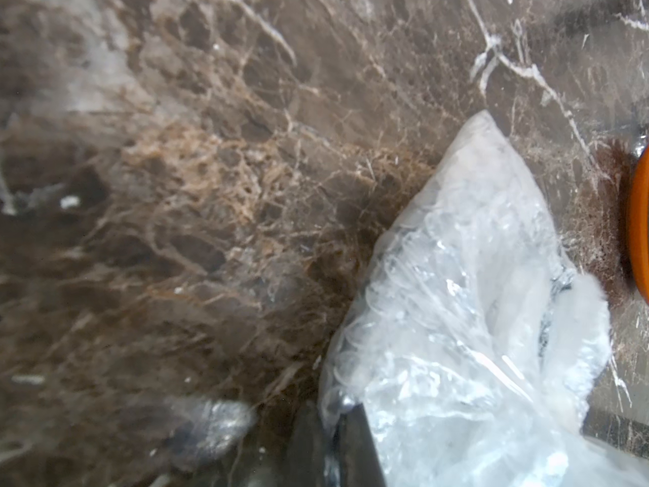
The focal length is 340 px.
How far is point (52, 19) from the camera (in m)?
0.067
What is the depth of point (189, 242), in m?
0.082
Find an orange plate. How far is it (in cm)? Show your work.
Location: (639, 253)
Endpoints: (645, 300), (648, 145)
Size in pixels = sqrt((648 - 645)^2 + (300 - 145)^2) = 155 px
Real size ≈ 11.5 cm
Distance from the camera = focal length * real size / size in pixels = 340 * 11.5 / 155 = 25.2 cm
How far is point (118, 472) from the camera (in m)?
0.073
